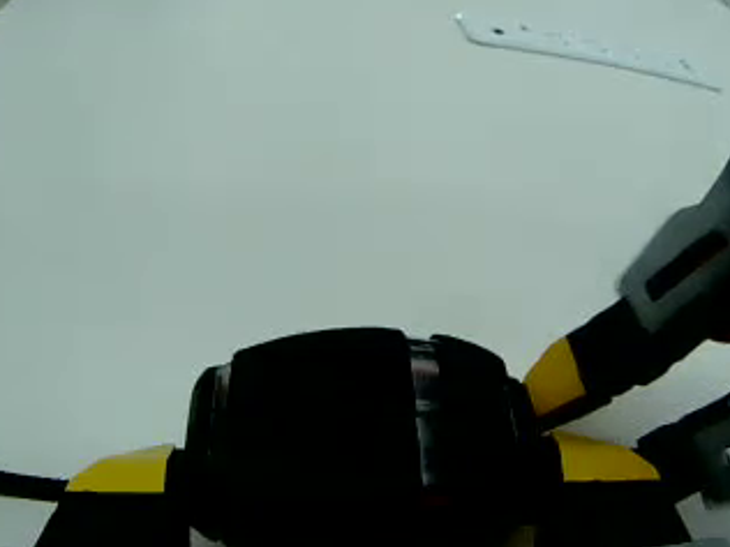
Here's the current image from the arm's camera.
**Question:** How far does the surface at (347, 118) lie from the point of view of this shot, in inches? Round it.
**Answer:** The camera is 11 inches from the surface at (347, 118).

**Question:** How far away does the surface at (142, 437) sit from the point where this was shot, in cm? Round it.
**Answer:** Its depth is about 15 centimeters.

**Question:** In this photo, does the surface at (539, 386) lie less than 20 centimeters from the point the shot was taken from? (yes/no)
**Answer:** yes

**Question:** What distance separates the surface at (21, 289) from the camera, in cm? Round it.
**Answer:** Close to 18 centimeters.

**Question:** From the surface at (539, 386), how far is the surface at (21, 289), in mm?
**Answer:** Best guess: 209 millimeters.

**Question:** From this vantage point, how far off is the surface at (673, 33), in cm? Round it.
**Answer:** Maybe 47 centimeters.

